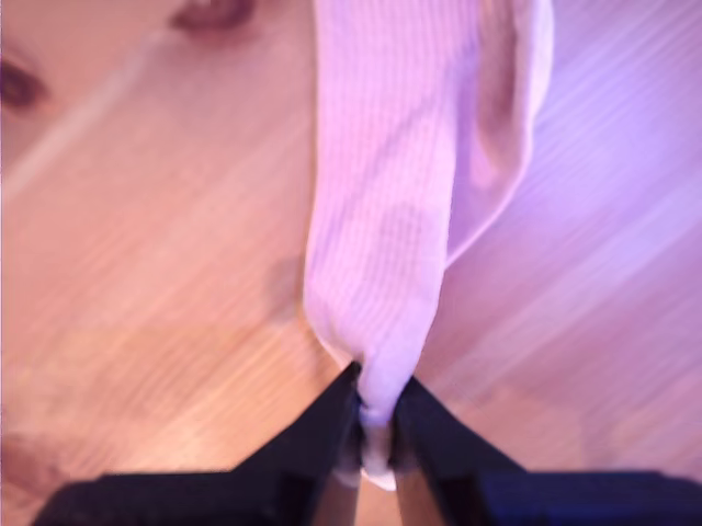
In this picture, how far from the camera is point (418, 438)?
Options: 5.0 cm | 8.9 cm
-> 8.9 cm
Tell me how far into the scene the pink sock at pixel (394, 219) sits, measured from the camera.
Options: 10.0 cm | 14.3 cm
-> 14.3 cm
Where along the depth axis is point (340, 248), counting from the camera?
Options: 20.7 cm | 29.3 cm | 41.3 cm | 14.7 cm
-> 14.7 cm
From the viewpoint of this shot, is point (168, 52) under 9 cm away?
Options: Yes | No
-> No
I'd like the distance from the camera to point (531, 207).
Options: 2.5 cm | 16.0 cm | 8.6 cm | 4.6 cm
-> 16.0 cm
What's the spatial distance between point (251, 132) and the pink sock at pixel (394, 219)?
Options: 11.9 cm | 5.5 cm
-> 5.5 cm
